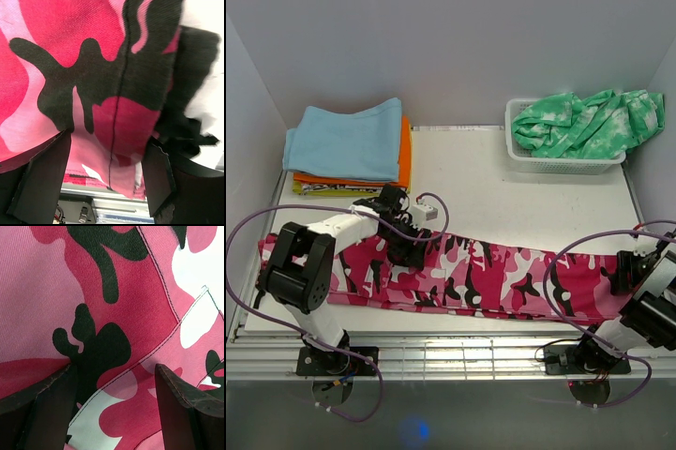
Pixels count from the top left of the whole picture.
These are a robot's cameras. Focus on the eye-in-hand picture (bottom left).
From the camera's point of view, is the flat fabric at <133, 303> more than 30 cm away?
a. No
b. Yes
a
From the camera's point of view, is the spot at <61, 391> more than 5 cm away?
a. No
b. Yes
b
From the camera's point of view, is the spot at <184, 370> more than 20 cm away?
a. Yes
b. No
b
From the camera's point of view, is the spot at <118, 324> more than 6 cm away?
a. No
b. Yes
b
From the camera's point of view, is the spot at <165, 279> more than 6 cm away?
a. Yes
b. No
a
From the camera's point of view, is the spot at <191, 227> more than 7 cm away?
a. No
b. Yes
b
